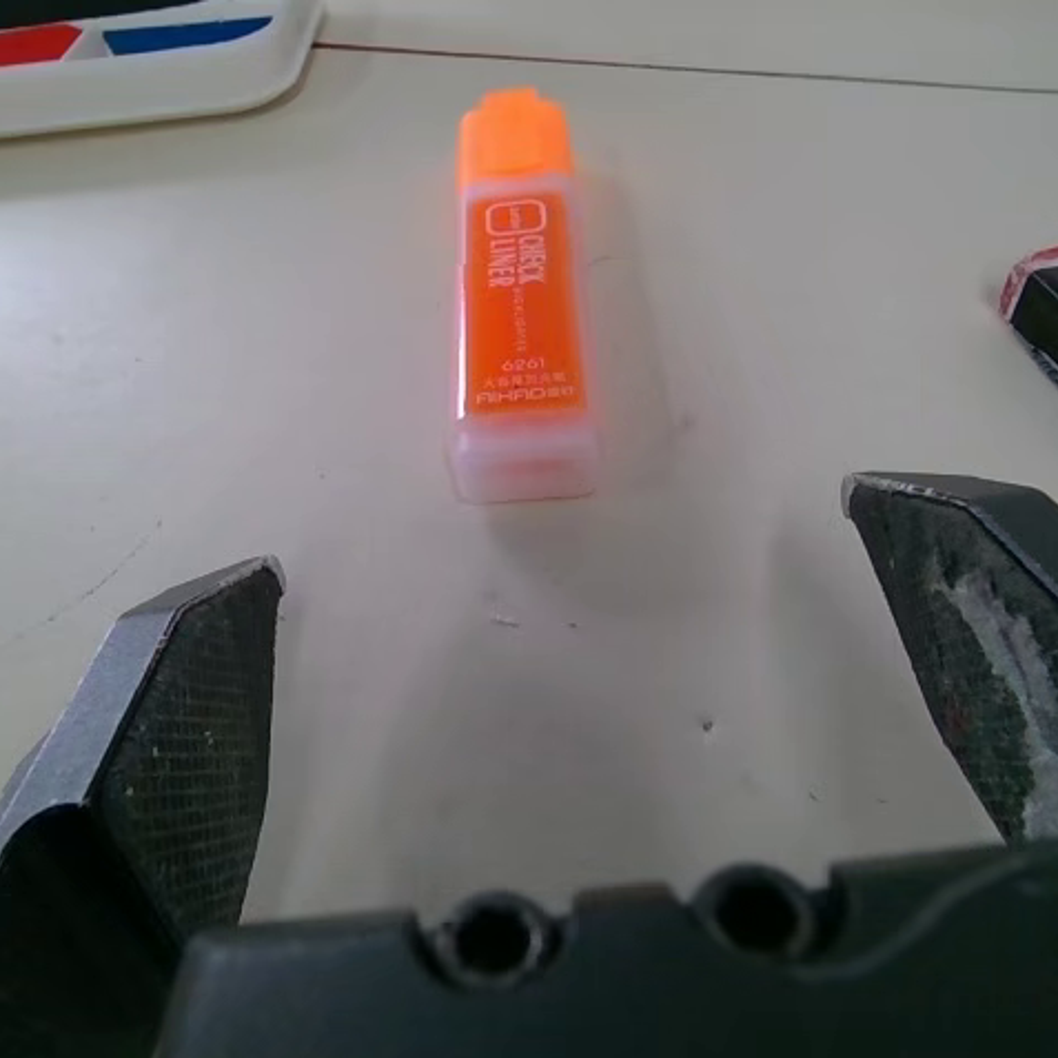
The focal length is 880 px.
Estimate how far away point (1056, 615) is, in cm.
6.5
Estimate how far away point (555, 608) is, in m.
0.123
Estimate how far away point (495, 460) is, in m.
0.132
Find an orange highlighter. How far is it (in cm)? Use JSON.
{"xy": [524, 442], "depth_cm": 13.1}
